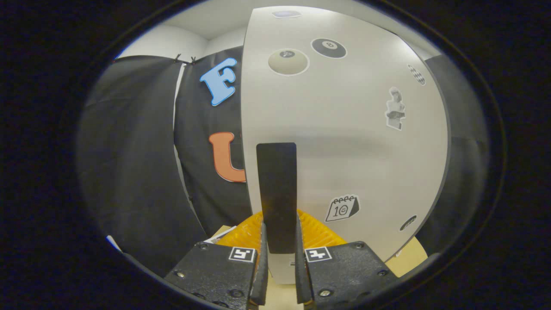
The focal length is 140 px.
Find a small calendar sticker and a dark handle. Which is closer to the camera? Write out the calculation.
Small calendar sticker: at (342, 208), depth ≈ 16.1 cm
Dark handle: at (276, 193), depth ≈ 12.0 cm
Depths: 12.0 < 16.1
Answer: dark handle
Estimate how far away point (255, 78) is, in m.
0.15
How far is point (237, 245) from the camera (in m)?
0.08
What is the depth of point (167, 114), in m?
0.60
